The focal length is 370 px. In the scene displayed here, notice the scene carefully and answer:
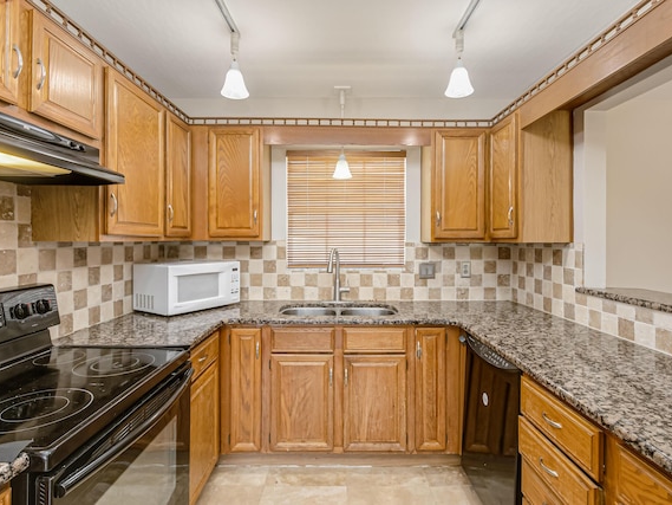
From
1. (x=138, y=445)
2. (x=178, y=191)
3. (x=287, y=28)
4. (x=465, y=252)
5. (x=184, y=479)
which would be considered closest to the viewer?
(x=138, y=445)

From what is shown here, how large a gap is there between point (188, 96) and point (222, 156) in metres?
0.67

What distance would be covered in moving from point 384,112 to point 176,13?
147cm

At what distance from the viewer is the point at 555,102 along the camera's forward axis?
1.75 m

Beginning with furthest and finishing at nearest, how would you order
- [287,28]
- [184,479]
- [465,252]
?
1. [465,252]
2. [287,28]
3. [184,479]

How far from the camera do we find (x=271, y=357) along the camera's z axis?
2.14 m

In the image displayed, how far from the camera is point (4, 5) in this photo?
1.10m

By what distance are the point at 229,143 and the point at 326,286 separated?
118 centimetres

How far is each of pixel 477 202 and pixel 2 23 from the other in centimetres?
233

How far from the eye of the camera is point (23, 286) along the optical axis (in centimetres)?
148

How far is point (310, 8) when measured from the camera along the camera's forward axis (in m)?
1.69

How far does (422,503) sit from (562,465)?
1024 mm

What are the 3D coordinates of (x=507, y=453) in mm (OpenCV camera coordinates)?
(696, 816, 1492)

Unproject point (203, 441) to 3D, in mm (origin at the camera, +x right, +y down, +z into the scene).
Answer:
(-663, 949, 1874)

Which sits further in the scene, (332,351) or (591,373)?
(332,351)

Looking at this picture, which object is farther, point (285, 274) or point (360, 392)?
point (285, 274)

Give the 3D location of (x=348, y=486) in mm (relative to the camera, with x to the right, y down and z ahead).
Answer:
(71, 1276, 2020)

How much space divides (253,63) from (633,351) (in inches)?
93.6

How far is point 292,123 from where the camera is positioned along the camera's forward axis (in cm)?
245

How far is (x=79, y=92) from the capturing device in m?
1.42

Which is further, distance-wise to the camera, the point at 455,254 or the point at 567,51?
the point at 455,254

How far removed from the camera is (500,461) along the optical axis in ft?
5.06

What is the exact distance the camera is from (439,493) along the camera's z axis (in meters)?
1.96
